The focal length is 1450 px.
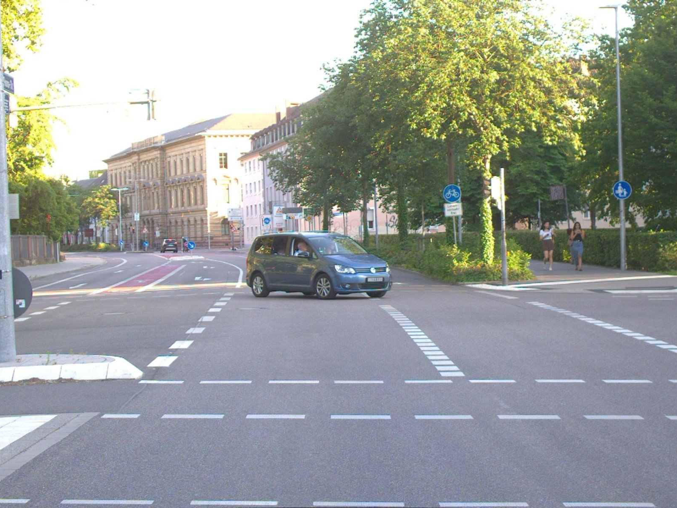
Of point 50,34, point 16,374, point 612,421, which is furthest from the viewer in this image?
point 50,34

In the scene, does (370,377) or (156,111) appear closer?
(370,377)

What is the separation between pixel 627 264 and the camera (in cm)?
5045

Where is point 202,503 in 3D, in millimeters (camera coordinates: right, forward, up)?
(-778, 8267, -1415)

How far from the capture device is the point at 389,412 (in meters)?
12.6

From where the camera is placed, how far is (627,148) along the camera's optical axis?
176 ft

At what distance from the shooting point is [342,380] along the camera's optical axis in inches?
610

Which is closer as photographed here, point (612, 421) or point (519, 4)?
point (612, 421)

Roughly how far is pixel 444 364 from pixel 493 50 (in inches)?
956

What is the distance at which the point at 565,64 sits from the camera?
164ft

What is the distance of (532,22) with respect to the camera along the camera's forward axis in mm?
41945

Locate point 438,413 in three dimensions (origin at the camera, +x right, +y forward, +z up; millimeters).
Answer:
(860, 12500, -1367)

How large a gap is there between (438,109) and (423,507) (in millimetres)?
33334

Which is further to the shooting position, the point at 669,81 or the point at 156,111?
the point at 669,81

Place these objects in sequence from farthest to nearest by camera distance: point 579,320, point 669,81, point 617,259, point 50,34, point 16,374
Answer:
1. point 617,259
2. point 669,81
3. point 50,34
4. point 579,320
5. point 16,374

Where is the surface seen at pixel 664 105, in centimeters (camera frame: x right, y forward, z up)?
(1033, 4601, 468)

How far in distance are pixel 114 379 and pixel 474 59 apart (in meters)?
26.1

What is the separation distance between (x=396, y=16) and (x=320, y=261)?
18312 mm

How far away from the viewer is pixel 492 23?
134 ft

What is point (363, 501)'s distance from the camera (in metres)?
8.38

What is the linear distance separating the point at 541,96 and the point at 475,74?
204 centimetres

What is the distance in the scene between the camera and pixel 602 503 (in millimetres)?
8324

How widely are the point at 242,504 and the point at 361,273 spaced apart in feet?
84.2
